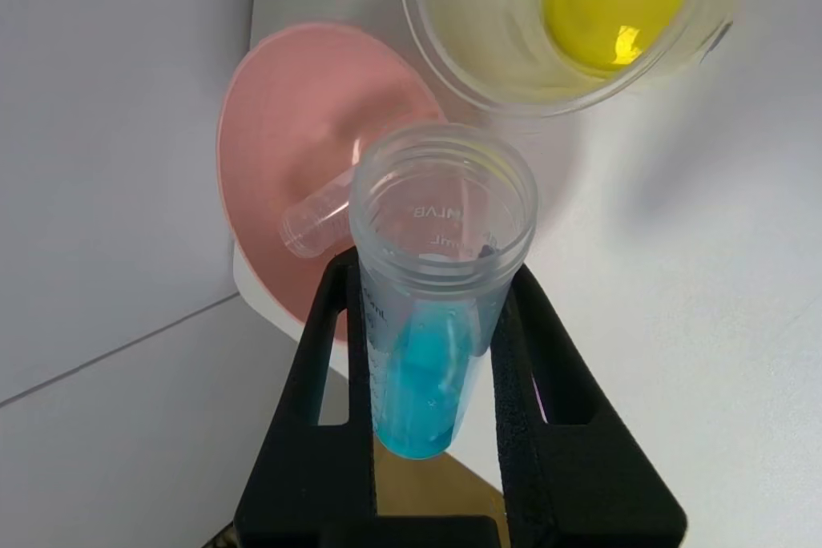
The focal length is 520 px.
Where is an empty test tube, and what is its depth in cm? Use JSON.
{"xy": [318, 222], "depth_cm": 29.1}
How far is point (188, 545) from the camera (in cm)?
63.7
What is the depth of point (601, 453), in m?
0.072
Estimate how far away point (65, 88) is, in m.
0.254
